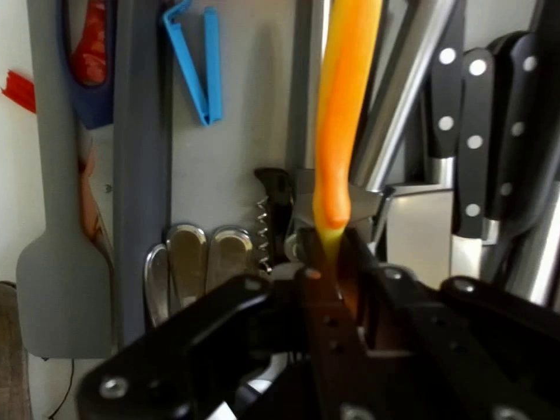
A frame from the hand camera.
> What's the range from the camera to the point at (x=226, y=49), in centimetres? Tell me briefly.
Somewhere near 22.5 centimeters.
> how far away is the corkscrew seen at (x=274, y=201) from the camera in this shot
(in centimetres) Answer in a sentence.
I'd say 24.6 centimeters.
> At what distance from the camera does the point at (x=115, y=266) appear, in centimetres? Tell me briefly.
Around 22.7 centimeters.
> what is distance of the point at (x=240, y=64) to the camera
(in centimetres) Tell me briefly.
Approximately 22.8 centimeters.
